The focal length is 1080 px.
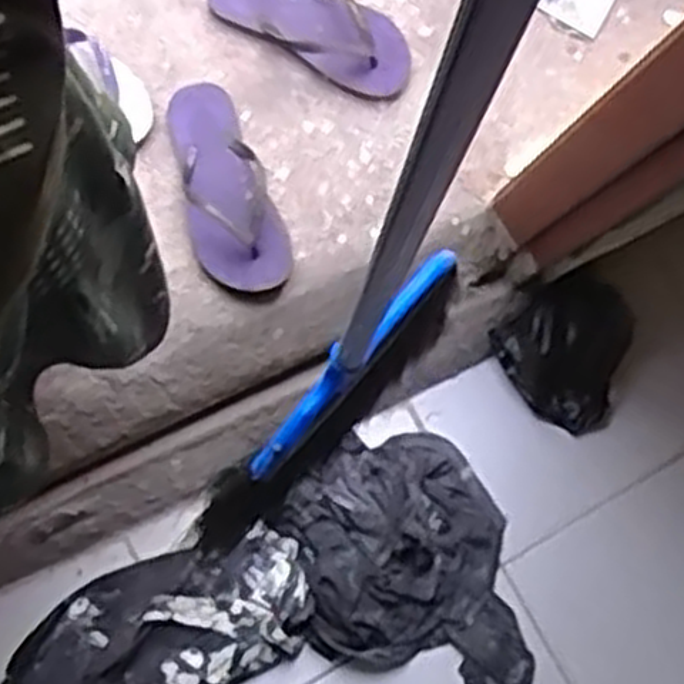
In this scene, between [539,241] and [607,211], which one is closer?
[607,211]

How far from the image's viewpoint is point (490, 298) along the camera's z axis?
4.377 feet

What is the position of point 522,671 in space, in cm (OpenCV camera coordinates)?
(20.4, 37.5, 128.0)

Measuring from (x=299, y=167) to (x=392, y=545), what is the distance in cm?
45.9

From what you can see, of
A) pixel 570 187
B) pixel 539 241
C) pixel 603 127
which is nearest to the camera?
pixel 603 127

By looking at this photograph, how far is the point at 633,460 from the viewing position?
1.375 metres

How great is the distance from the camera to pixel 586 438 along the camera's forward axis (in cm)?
138.5

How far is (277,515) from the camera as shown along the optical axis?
132.5 cm

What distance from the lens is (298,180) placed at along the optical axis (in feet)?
4.126

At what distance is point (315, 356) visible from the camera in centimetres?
128.7

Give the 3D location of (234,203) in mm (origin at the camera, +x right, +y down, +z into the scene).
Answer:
(-121, -157, 1201)

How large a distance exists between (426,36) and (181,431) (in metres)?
0.559

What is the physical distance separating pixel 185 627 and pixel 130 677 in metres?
0.083

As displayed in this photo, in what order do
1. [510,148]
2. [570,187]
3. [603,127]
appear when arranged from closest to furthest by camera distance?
[603,127], [570,187], [510,148]

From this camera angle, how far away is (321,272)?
4.073ft

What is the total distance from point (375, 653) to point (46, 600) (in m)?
0.394

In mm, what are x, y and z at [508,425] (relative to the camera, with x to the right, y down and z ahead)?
(208, 104, 1385)

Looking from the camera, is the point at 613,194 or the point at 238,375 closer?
the point at 613,194

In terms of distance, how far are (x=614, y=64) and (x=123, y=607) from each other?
88.3 cm

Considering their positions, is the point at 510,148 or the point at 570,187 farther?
the point at 510,148

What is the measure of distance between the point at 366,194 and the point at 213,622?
537mm

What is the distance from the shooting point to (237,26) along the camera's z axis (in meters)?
1.270

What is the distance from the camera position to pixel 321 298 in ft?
4.085
